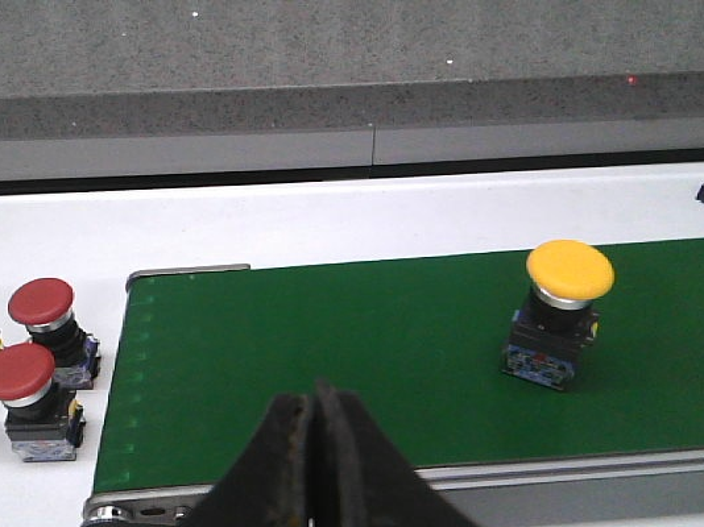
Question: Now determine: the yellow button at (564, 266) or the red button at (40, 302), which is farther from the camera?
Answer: the red button

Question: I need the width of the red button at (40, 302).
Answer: 0.037 m

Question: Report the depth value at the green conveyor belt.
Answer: 0.376 m

